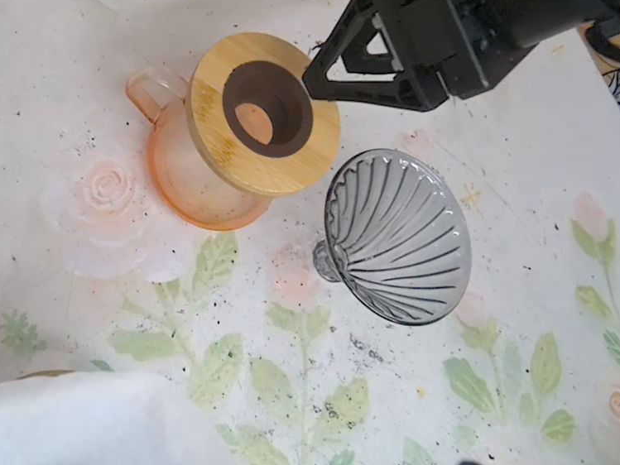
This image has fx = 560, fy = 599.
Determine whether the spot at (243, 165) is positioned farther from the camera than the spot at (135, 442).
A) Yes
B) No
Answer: A) Yes
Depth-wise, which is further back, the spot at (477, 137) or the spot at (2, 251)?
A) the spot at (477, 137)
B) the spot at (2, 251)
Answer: A) the spot at (477, 137)
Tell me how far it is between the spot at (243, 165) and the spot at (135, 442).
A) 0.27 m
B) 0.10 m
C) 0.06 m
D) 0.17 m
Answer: D) 0.17 m
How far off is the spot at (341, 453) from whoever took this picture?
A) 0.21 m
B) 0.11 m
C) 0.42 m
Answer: C) 0.42 m
